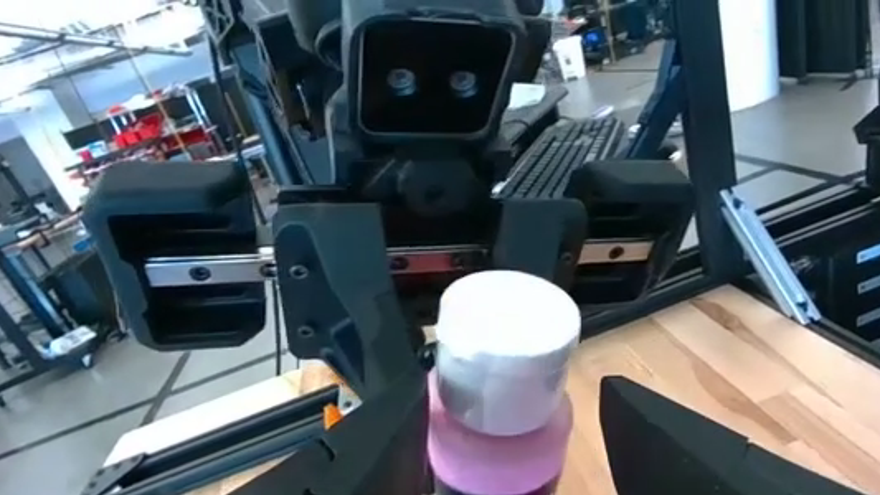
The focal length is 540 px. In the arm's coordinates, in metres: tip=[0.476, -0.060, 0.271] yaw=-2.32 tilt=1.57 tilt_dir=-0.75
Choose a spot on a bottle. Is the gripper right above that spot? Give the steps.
Bottle: pixel (507, 324)
Where the gripper would land: (516, 395)
Gap right in the picture ≈ 0.003 m
Gap up in the picture ≈ -0.006 m, ignoring height (the point only appears above the landing spot because of the viewpoint)
Picture right, in the arm's axes = (cos(yaw), sin(yaw)) = (cos(-2.32), sin(-2.32)) = (-0.681, -0.732)
Picture up, in the arm's axes = (-sin(yaw), cos(yaw)) = (0.732, -0.681)
Move = gap right × picture right + gap up × picture up = 0.003 × (-0.681, -0.732) + (-0.006) × (0.732, -0.681) = (-0.006, 0.002) m
Goal = tip + move = (0.476, -0.060) + (-0.006, 0.002) = (0.470, -0.058) m
Length of the move = √((-0.006)² + 0.002²) = 0.006 m
Lined up (within 0.02 m)? 0.006 < 0.02, so yes
